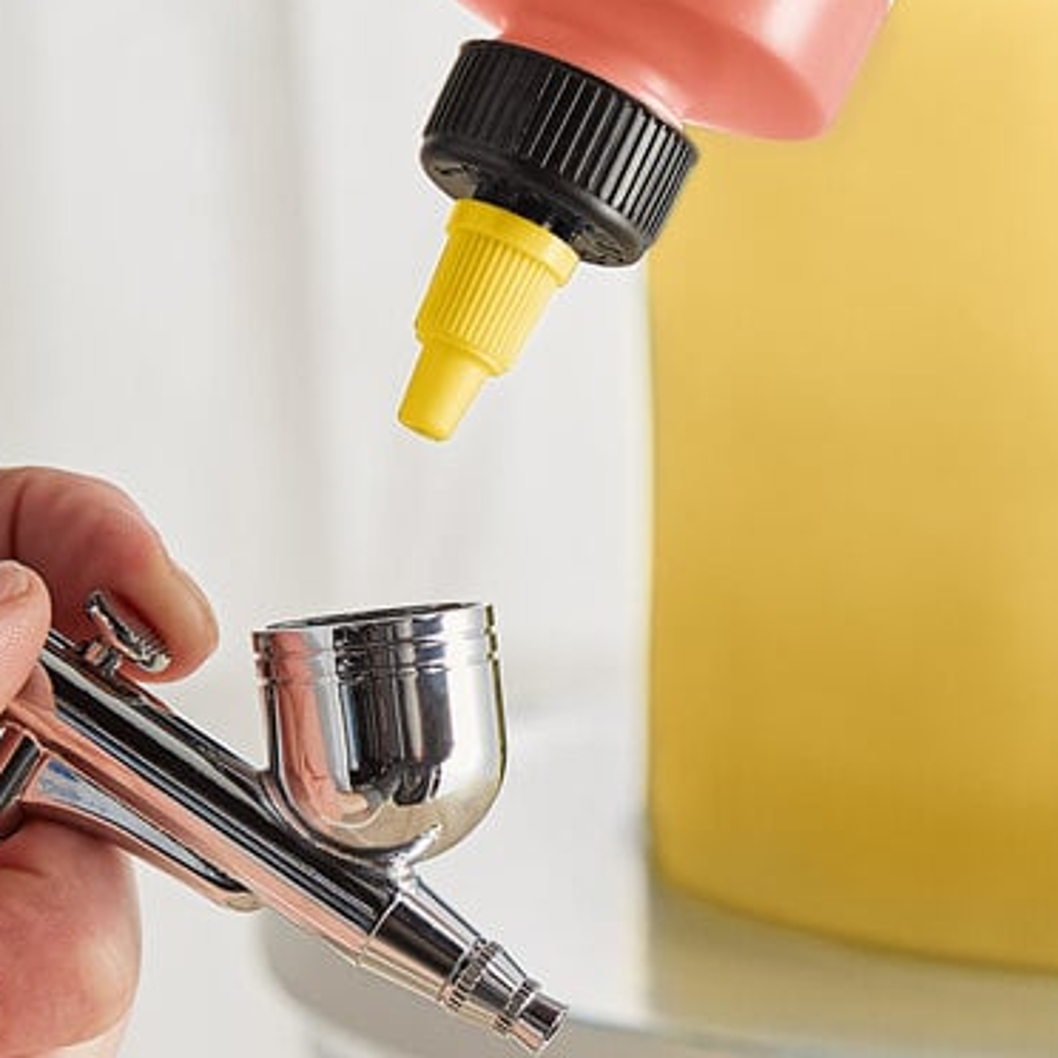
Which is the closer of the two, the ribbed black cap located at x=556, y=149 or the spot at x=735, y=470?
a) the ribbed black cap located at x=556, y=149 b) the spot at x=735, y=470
a)

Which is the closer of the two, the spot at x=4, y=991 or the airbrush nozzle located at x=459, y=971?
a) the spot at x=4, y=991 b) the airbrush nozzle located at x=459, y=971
b)

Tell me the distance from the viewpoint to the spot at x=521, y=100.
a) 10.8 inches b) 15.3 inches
b)

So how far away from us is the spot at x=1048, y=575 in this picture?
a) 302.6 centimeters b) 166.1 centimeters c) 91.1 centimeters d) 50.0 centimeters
d)

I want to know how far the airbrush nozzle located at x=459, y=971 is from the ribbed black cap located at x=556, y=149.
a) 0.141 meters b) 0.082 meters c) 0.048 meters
b)

